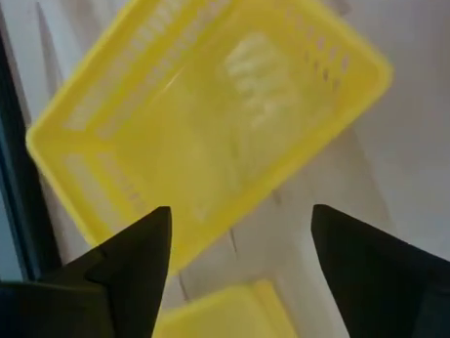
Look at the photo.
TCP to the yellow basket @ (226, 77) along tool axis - 105 mm
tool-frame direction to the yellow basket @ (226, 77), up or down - up
